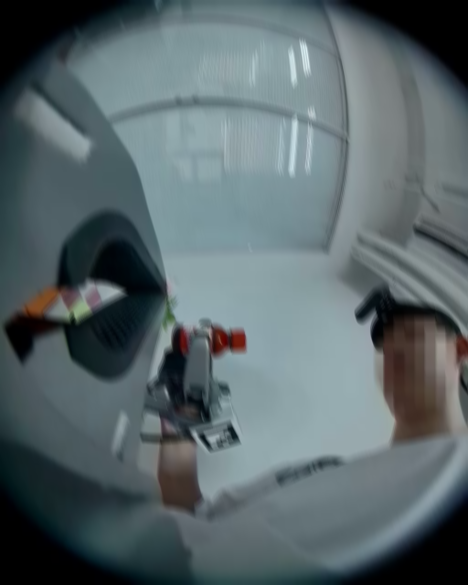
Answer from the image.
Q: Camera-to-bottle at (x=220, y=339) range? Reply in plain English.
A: Roughly 0.180 metres.
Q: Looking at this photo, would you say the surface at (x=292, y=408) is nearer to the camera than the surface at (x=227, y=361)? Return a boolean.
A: True
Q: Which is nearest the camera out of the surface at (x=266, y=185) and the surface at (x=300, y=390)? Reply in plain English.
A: The surface at (x=300, y=390) is the nearer one.
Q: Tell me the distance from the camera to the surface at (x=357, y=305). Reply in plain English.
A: Somewhere near 1.046 metres.
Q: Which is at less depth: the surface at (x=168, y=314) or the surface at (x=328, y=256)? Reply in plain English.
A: It looks like the surface at (x=168, y=314) is nearer.
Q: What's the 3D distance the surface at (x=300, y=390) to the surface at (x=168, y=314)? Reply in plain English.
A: Around 0.710 metres, point to point.
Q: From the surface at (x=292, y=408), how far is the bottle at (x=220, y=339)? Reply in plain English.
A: Roughly 0.627 metres in a straight line.
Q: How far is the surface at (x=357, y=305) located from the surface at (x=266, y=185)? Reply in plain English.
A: 1.303 metres or so.
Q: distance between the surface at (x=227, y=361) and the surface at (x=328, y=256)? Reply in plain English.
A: roughly 1.368 metres
